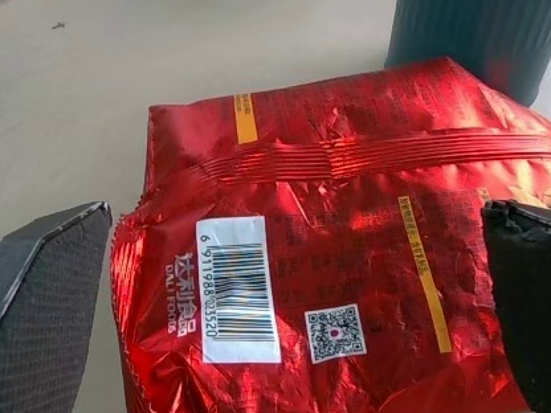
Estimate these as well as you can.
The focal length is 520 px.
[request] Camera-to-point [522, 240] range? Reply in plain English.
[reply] The camera sees point [522, 240] at a depth of 8.7 centimetres.
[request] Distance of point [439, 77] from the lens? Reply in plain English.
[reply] Looking through the camera, point [439, 77] is about 17.0 centimetres away.
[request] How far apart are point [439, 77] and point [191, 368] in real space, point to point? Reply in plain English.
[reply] The Euclidean distance from point [439, 77] to point [191, 368] measures 11.8 centimetres.
